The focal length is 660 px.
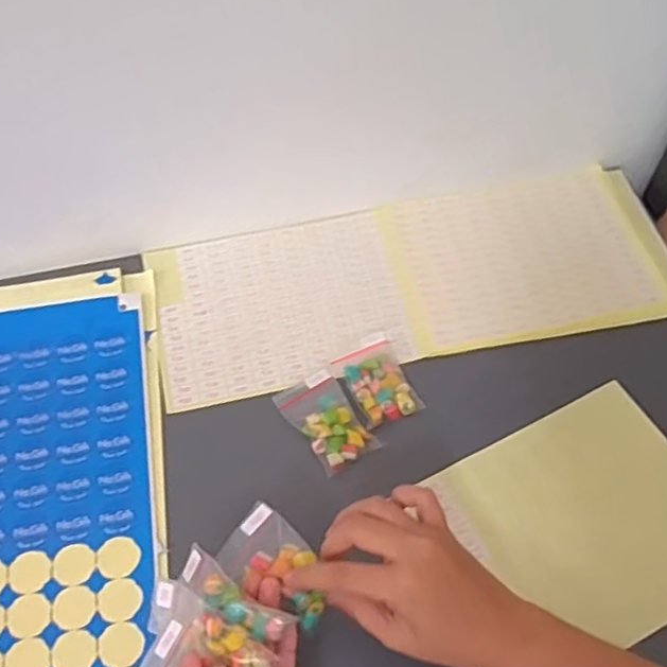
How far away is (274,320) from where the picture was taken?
0.561 m

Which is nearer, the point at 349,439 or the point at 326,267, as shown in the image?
the point at 349,439

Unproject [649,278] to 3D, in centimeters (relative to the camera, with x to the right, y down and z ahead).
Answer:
(26.6, -4.0, 57.3)

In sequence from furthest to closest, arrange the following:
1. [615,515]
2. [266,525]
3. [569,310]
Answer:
[569,310]
[615,515]
[266,525]

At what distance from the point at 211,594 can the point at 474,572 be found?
5.72 inches

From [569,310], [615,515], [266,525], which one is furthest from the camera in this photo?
[569,310]

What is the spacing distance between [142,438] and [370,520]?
0.217 metres

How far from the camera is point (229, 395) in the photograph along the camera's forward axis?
1.696 ft

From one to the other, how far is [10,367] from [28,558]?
0.542ft

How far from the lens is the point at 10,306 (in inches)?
22.42

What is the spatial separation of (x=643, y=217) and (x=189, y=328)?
41.3cm

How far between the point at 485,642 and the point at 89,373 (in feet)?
1.209

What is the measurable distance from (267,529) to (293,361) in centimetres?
18.2

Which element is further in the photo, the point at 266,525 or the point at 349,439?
the point at 349,439

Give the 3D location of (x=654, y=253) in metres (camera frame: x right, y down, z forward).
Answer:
(0.275, -0.061, 0.587)

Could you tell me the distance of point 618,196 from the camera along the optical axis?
2.088ft

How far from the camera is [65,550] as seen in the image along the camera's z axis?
17.31 inches

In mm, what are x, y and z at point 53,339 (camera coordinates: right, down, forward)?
(-228, 11, 549)

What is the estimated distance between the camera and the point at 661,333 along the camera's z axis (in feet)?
1.812

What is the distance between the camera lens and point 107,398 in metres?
0.514

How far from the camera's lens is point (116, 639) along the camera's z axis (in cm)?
40.2

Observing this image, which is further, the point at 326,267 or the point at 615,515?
the point at 326,267

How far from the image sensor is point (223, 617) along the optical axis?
0.329 metres
